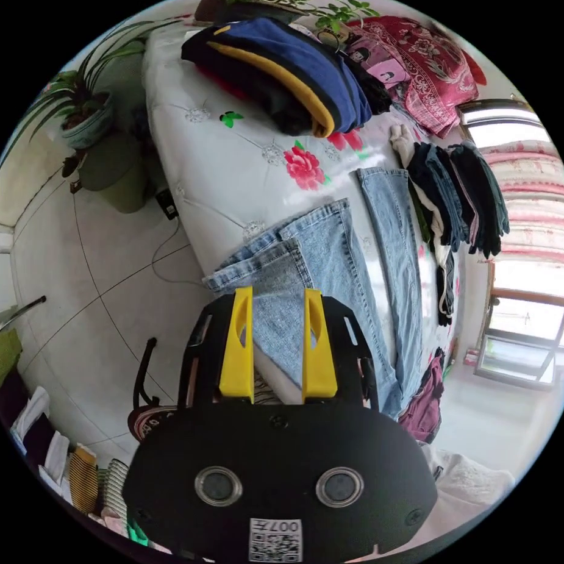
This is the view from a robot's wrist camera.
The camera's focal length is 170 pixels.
Q1. What's the depth of the spot at pixel x=238, y=166 in this frame (centimetres)? Tell me briefly.
A1. Its depth is about 18.2 centimeters.

Q2. What's the depth of the spot at pixel x=424, y=375 in this frame (centimetres)? Tell me briefly.
A2. Its depth is about 67.1 centimeters.

Q3. What's the depth of the spot at pixel x=197, y=167 in this frame (centimetres)? Tell me briefly.
A3. Its depth is about 16.5 centimeters.

Q4. What's the depth of the spot at pixel x=263, y=196 in this frame (centimetres)? Tell me briefly.
A4. Its depth is about 20.0 centimeters.

